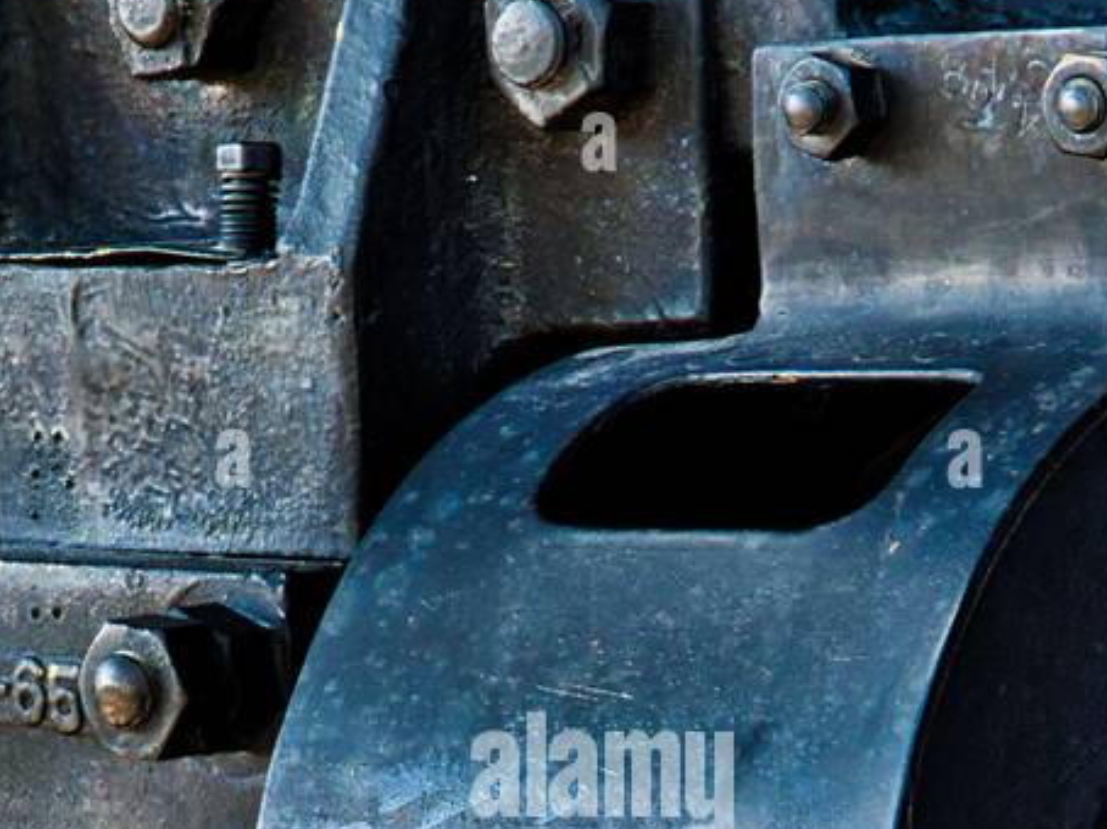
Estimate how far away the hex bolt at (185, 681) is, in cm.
224.2
